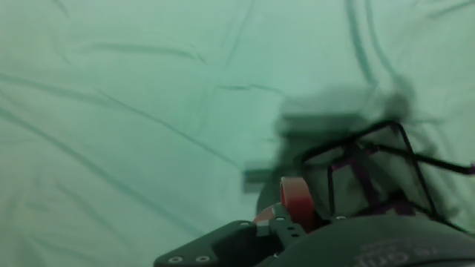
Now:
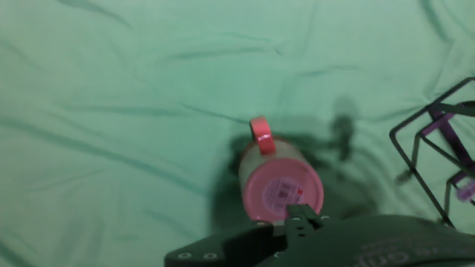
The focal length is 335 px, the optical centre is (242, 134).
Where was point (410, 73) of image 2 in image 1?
[329, 106]
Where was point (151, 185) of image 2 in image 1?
[67, 163]
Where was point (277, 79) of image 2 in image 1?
[198, 87]
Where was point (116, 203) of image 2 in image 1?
[35, 174]
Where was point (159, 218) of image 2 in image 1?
[72, 195]
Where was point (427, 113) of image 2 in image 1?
[340, 148]
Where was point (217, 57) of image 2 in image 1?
[143, 55]
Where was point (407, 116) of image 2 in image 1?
[321, 147]
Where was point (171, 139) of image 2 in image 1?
[90, 125]
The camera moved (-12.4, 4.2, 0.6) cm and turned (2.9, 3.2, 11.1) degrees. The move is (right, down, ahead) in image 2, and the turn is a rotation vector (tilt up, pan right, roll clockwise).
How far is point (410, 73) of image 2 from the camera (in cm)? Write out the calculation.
Same point in image 1: (329, 106)
Lens distortion: small
Corrected for the turn = (329, 106) rotated by (-2.9, -3.2, -11.1) degrees = (304, 109)
Parallax in x = 304 − 410 = -106 px
Pixels from centre = 304 − 242 = 62 px
Depth = (focal length × move right − pixels from centre × move ahead) / parallax = (335 × (-12.4) − 62 × 0.6) / (-106) = (-4154 − 37.2) / (-106) = -4191.2 / (-106) = 39.5 cm
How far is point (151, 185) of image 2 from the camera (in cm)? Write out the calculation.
Same point in image 1: (67, 163)
Lens distortion: small
Corrected for the turn = (67, 163) rotated by (-2.9, -3.2, -11.1) degrees = (52, 218)
Parallax in x = 52 − 151 = -99 px
Pixels from centre = 52 − 242 = -190 px
Depth = (focal length × move right − pixels from centre × move ahead) / parallax = (335 × (-12.4) − (-190) × 0.6) / (-99) = (-4154 − (-114)) / (-99) = -4040 / (-99) = 40.8 cm
